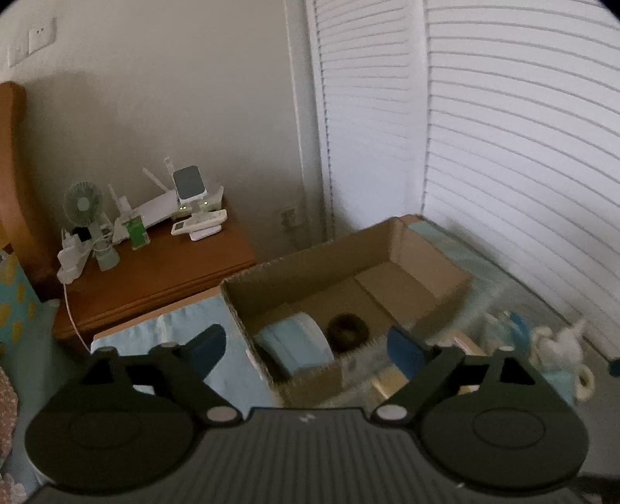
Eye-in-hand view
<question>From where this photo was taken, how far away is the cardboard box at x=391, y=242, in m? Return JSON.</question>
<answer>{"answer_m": 0.366}</answer>
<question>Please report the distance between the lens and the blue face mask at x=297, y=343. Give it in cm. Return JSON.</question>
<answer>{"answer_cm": 25.7}</answer>
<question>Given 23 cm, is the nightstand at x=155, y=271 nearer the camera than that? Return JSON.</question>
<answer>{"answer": false}</answer>
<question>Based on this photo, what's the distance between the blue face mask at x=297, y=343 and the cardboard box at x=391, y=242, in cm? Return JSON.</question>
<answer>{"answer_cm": 19.0}</answer>
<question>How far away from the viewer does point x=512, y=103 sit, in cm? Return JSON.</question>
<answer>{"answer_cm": 25.4}</answer>
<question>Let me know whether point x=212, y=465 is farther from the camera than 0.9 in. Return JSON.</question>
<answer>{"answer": true}</answer>
